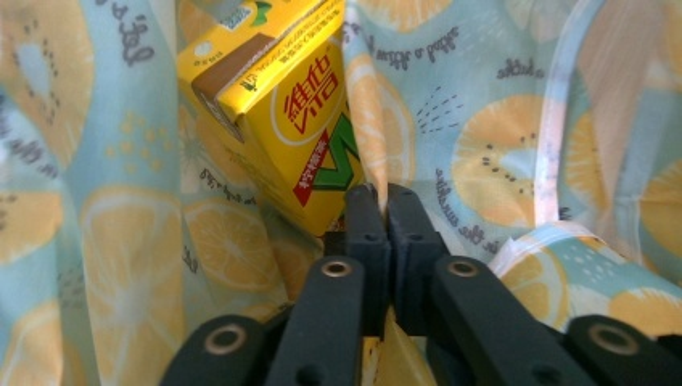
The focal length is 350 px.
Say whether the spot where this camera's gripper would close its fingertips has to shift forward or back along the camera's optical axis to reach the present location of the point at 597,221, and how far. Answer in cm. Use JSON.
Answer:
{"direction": "forward", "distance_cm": 4.3}

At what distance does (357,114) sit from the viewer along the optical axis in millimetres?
96

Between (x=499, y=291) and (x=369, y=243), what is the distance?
27 mm

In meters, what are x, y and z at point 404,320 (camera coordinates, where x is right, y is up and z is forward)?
(0.014, -0.029, 0.079)

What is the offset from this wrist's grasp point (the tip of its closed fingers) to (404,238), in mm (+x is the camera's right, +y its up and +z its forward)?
(4, -2, -37)

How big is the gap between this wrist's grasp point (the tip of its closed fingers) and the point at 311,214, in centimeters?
3.6

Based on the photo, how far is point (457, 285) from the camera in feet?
0.208

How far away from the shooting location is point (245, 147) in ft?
0.383

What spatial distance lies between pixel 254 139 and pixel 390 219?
0.046 meters

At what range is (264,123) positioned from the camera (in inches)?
3.92

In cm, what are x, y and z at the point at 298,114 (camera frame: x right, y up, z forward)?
(-1.3, 2.4, 10.9)

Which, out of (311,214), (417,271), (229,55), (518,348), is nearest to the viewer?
(518,348)

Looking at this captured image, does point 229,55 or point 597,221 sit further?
point 597,221

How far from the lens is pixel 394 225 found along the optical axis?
82mm

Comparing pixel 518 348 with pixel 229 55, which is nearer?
pixel 518 348

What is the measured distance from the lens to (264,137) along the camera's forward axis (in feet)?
0.336

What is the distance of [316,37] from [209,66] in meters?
0.032

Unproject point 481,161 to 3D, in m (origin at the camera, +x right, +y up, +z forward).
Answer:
(0.057, 0.013, 0.142)

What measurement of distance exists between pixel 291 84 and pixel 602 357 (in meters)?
0.091

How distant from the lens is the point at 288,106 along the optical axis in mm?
104

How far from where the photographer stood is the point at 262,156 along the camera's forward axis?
11.4cm

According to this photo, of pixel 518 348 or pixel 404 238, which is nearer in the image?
pixel 518 348

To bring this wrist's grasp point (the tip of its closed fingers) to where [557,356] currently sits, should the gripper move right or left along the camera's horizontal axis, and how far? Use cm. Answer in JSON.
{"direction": "right", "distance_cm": 2.0}

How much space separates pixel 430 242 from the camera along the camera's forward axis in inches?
2.97

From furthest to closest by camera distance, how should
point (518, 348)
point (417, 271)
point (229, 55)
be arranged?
point (229, 55)
point (417, 271)
point (518, 348)

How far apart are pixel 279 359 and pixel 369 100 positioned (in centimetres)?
6.9

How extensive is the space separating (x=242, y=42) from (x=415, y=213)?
0.231ft
